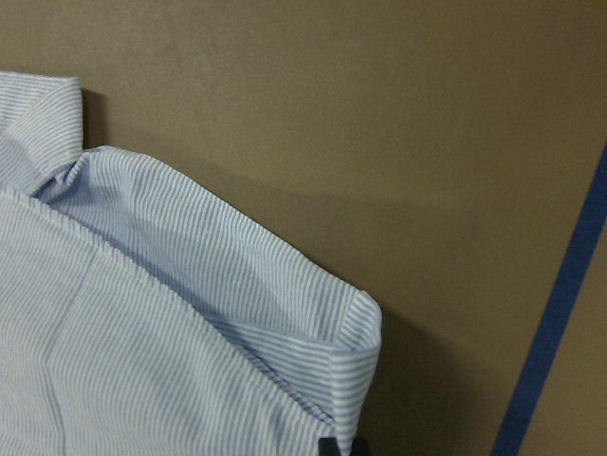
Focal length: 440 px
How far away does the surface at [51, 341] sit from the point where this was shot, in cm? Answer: Looks like 21.2 cm.
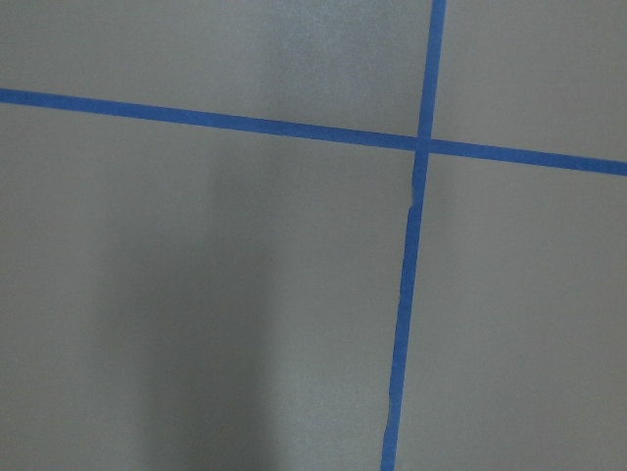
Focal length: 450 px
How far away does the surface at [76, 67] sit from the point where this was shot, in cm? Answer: Looks like 32.1 cm.
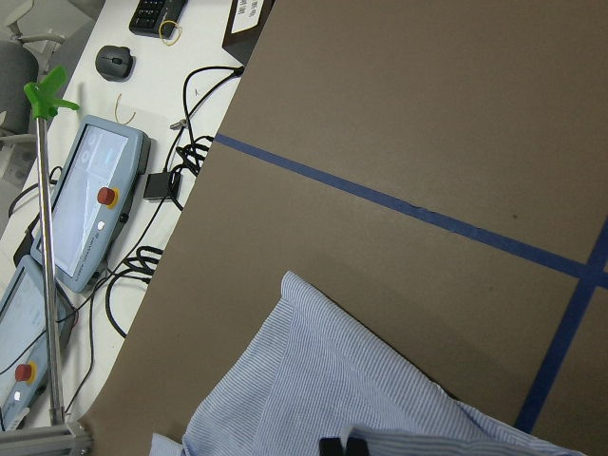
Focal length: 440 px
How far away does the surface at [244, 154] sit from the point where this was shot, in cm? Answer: Looks like 48.8 cm.
